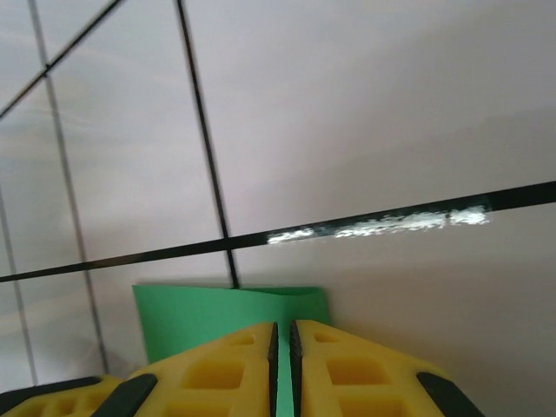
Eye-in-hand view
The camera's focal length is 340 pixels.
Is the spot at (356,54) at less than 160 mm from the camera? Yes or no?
Yes.
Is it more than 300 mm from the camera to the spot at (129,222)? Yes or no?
No.
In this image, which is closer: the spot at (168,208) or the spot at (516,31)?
The spot at (516,31).
